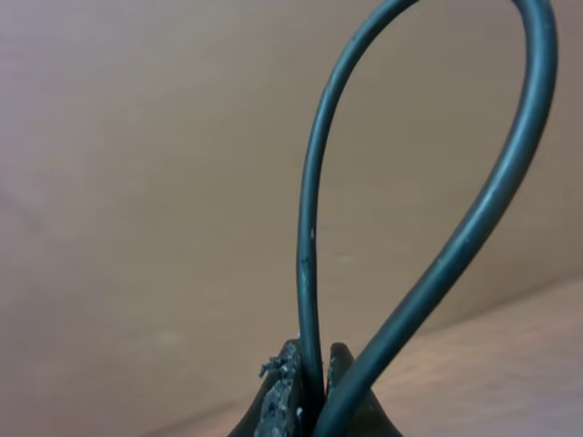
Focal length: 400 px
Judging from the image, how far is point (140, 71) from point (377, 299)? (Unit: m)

0.244 meters.

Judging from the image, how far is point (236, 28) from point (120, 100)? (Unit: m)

0.090 meters.

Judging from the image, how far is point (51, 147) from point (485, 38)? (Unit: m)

0.292 meters.

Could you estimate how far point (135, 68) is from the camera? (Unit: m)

0.250 meters.

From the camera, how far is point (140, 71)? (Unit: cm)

25.1 centimeters.

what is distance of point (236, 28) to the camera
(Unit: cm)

23.1 centimeters.

